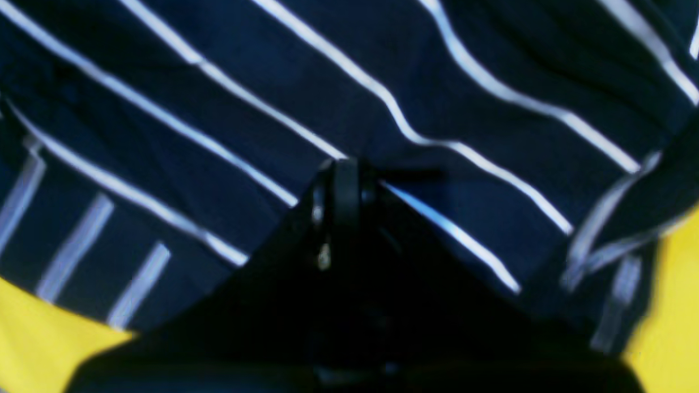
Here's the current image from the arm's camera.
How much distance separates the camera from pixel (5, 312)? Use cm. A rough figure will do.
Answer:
I'd say 13 centimetres.
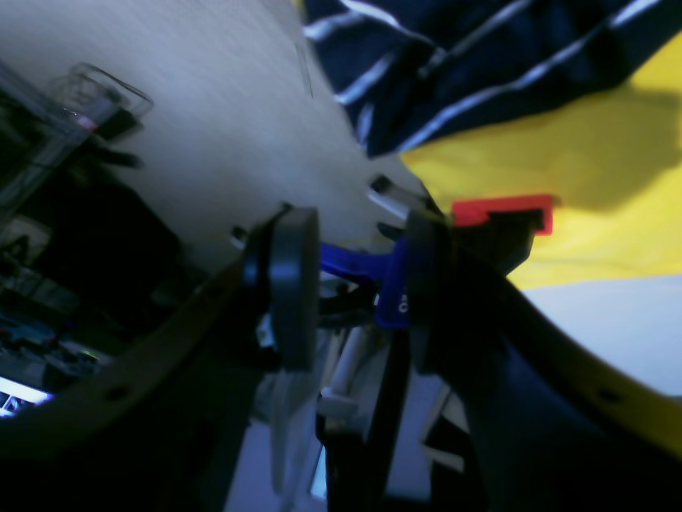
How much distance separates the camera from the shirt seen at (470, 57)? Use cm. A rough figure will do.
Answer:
I'd say 14 centimetres.
